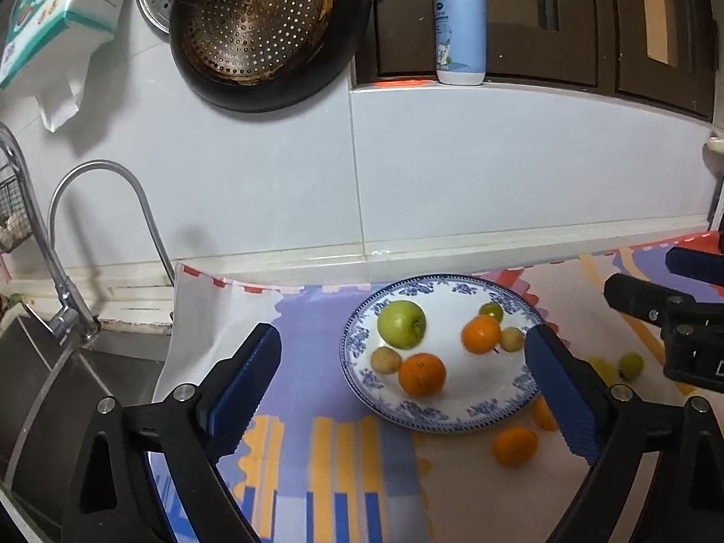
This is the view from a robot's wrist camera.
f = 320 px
Input: How much distance lies between the small brown fruit at (x=384, y=359) and the hanging pan at (x=267, y=22), point to point?
A: 65 cm
B: 18 cm
C: 34 cm
Output: C: 34 cm
Input: Would you say the hanging pan at (x=267, y=22) or the soap bottle at (x=459, y=27) is farther from the camera?
A: the soap bottle
B: the hanging pan
Output: A: the soap bottle
Input: Nearer to camera: the small brown fruit at (x=384, y=359), or the blue-patterned white plate at (x=458, y=415)?
A: the small brown fruit
B: the blue-patterned white plate
Output: B: the blue-patterned white plate
Input: Range to the green apple at (x=401, y=323)?
A: 30 cm
B: 43 cm
Output: A: 30 cm
